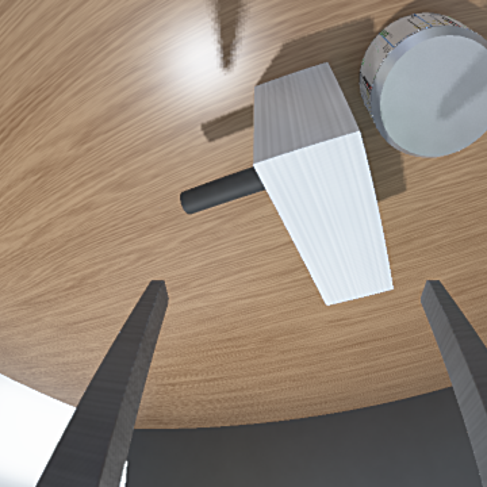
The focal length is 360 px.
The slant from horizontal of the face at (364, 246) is 0°.
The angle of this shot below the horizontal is 41°.
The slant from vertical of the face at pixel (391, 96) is 90°.
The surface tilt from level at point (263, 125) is 90°.
